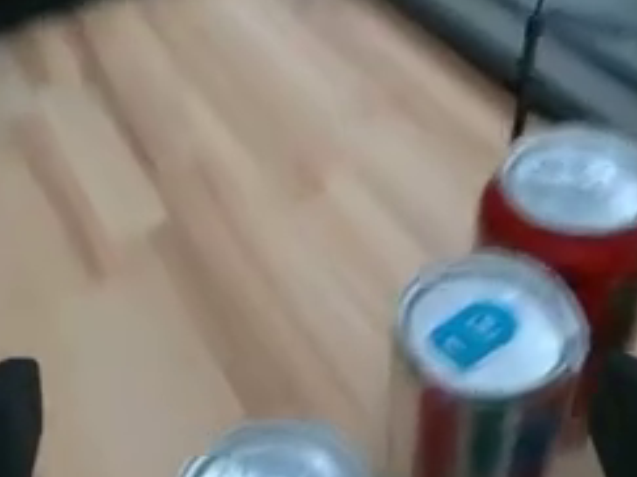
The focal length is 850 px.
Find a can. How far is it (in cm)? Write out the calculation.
Position in the image: (494, 336)
Endpoints: (397, 422), (556, 434)
Apparent size = √((556 - 397)² + (434 - 422)²) = 159 px
Actual size ≈ 4.5 cm
Distance = focal length · actual size / apparent size = 850 · 4.5 / 159 = 24.1 cm
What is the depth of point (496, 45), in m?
0.620
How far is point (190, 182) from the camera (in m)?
0.576
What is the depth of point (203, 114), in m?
0.631
